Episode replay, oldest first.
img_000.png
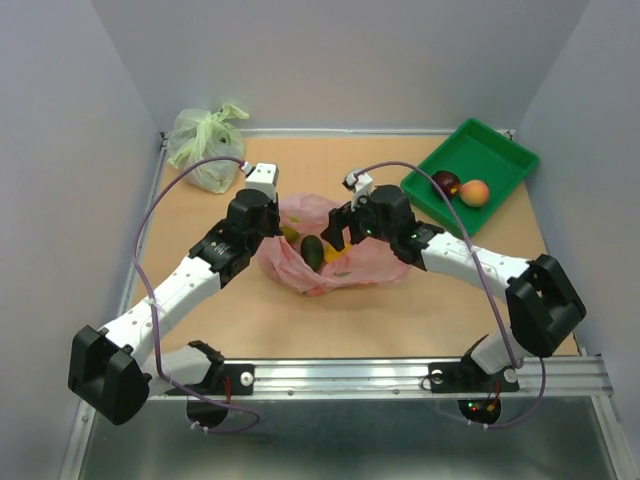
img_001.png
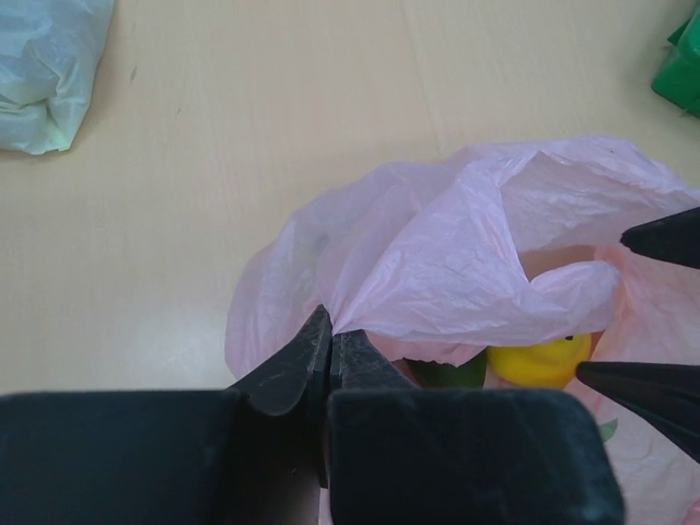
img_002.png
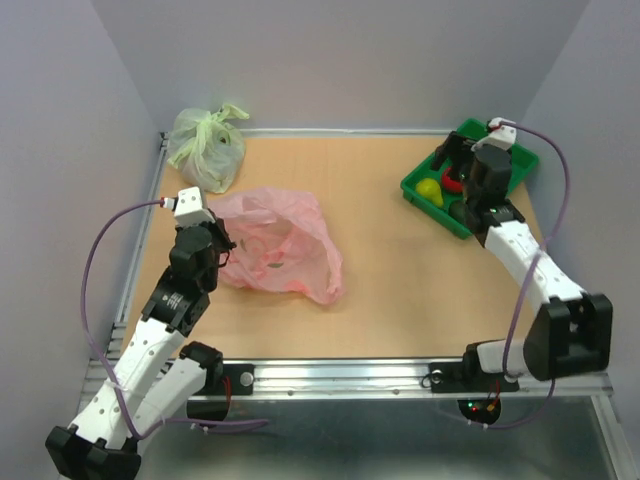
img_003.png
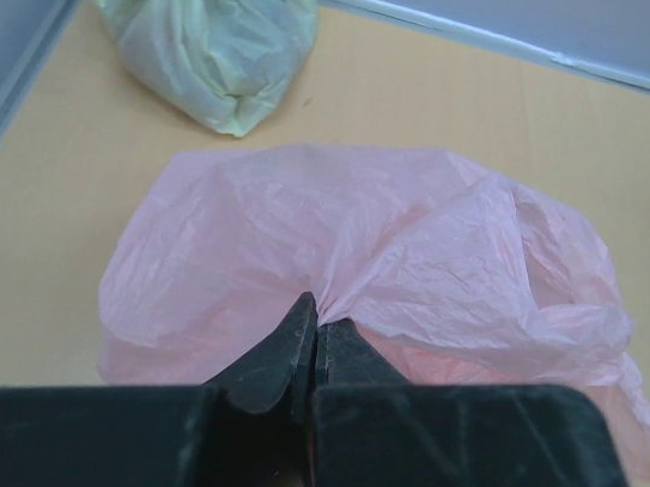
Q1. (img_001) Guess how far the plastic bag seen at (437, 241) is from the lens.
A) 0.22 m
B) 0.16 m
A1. B) 0.16 m

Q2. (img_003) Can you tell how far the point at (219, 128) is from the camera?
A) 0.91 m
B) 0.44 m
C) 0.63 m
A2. B) 0.44 m

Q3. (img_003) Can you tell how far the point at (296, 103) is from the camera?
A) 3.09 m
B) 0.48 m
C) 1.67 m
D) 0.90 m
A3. B) 0.48 m

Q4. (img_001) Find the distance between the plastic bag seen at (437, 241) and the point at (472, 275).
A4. 0.02 m

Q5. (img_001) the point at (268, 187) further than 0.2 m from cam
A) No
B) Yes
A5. B) Yes

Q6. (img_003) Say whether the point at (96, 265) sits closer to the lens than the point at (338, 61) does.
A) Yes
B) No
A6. A) Yes

